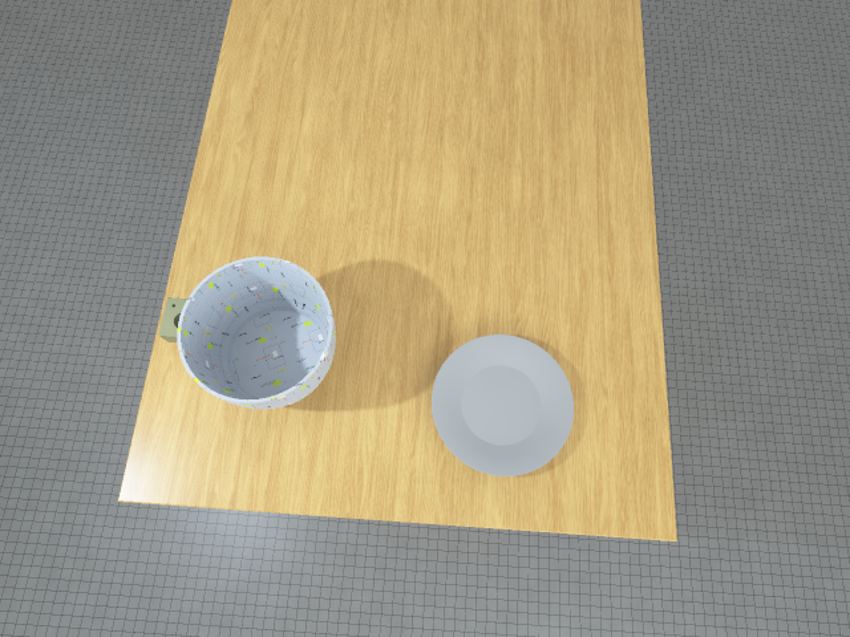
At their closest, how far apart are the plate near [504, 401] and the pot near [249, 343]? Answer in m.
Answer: 0.163 m.
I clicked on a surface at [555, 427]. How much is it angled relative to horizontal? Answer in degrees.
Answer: 20 degrees.
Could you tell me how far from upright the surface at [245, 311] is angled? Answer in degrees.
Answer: 18 degrees.
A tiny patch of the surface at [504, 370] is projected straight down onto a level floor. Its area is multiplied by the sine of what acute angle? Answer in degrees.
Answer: 88 degrees.
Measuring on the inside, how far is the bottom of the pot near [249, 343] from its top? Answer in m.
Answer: 0.148 m.
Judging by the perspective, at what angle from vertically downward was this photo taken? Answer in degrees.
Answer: 19 degrees.
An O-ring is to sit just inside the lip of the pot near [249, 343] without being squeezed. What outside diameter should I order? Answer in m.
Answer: 0.202 m.
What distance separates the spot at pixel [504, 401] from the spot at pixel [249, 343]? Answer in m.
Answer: 0.422 m.
